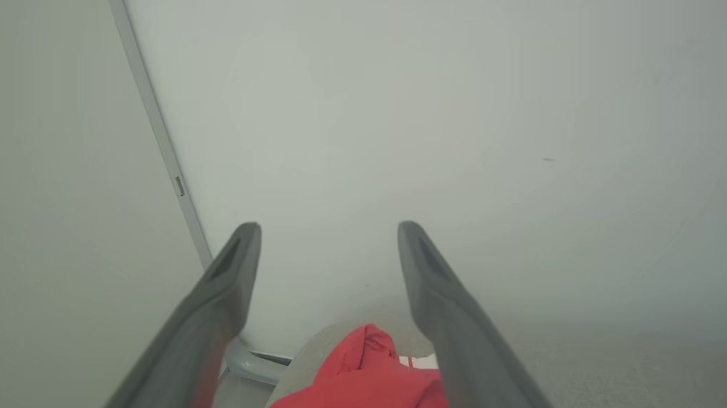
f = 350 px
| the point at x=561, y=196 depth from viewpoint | 47.8cm |
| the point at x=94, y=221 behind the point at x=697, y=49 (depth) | 11.1cm |
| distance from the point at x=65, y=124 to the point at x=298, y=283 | 46.6cm |
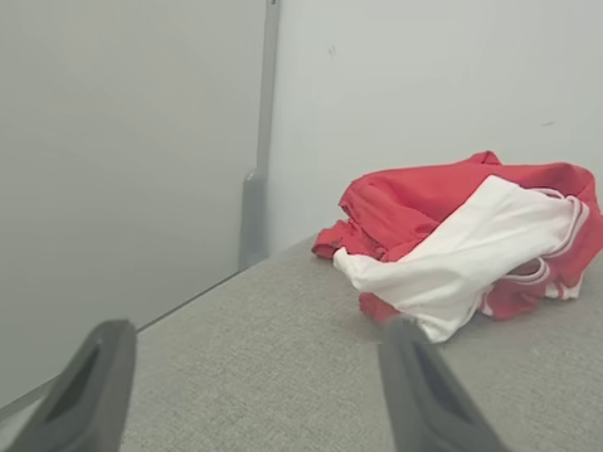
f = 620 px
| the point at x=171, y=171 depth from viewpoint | 83.0cm |
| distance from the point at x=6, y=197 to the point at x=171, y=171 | 23.7cm |
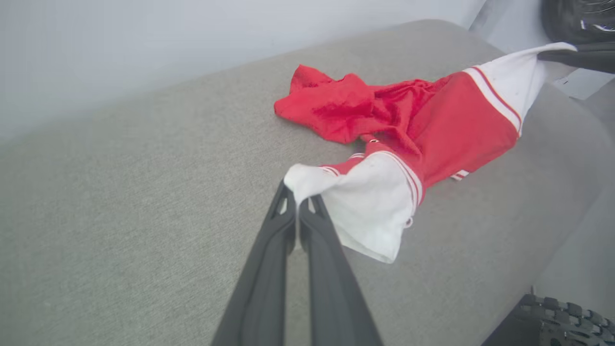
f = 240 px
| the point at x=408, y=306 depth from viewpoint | 23.9cm |
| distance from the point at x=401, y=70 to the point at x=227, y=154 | 35.0cm |
